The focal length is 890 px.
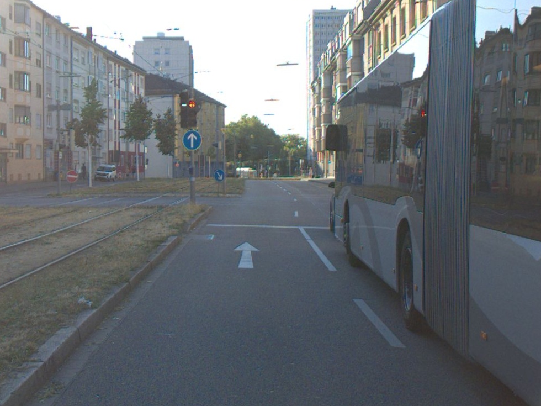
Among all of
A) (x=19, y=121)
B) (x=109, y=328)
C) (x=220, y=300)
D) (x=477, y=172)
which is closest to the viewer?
(x=477, y=172)

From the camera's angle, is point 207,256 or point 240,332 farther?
point 207,256

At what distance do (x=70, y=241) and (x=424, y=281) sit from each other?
11.5 meters

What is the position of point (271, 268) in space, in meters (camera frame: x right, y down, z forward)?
(0.01, 0.95, 13.62)

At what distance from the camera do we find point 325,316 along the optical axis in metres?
9.59

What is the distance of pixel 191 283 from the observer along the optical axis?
1190 cm

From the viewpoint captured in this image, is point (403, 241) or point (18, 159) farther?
point (18, 159)

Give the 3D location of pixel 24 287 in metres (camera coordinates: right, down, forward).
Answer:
(-2.96, 0.97, 10.60)

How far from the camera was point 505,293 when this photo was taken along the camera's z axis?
5.51 meters

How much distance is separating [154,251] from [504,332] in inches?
382

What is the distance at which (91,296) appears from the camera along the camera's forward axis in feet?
30.1

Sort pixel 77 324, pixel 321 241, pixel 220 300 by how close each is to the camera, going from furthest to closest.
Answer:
pixel 321 241
pixel 220 300
pixel 77 324

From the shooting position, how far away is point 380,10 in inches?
2367

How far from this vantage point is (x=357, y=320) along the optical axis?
30.3 ft

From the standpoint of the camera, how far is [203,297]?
10.6 metres

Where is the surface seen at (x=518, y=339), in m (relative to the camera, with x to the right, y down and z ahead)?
(1.42, 0.75, 5.31)

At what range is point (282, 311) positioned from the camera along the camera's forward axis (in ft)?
31.6

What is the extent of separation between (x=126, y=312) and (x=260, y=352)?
231cm

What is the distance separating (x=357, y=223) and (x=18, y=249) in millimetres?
6507

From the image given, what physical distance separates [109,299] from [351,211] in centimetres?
614

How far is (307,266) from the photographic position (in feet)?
47.0

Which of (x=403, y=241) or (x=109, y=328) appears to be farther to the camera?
(x=403, y=241)

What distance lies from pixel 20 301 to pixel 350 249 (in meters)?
6.95
